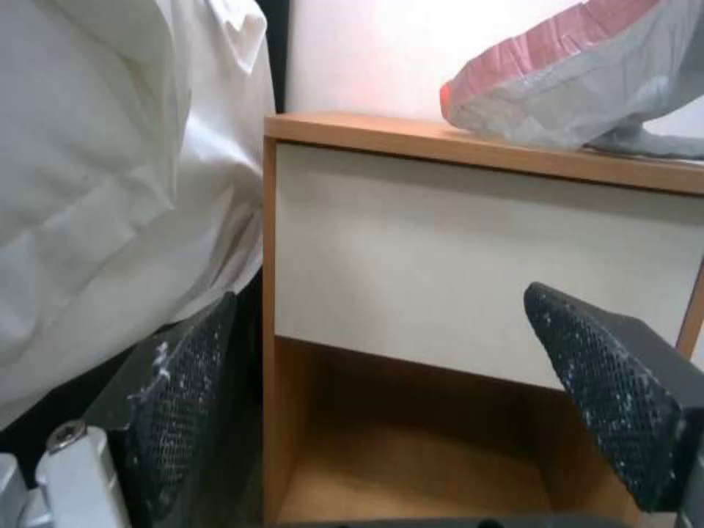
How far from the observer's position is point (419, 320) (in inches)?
14.12

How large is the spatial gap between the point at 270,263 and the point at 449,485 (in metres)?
0.375

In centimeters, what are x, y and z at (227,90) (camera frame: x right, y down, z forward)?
(-13.9, -14.7, 39.1)

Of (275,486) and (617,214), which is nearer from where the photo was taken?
(617,214)

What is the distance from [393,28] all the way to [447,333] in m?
0.418

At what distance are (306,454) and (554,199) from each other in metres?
0.438

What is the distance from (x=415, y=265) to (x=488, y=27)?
0.395m

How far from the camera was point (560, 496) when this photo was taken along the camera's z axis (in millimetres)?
492

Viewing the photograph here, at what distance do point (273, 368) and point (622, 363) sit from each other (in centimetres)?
36.0

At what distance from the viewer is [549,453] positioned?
1.779 feet

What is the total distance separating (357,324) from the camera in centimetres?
37.0

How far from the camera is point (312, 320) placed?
1.237 feet

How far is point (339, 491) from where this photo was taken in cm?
50.8

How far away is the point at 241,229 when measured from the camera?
1.432 ft

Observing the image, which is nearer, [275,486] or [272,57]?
[275,486]

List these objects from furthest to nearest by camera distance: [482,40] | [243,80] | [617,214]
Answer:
1. [482,40]
2. [243,80]
3. [617,214]

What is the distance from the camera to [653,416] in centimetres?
7.6

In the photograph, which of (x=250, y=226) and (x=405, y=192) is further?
(x=250, y=226)

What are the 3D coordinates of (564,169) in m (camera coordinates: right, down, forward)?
(0.177, -0.062, 0.295)

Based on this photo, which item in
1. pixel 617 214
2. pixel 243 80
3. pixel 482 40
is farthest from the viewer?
pixel 482 40

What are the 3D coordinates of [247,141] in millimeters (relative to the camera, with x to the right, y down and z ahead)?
(-129, -116, 433)

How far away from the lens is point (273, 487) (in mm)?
451

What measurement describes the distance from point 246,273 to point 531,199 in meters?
0.312
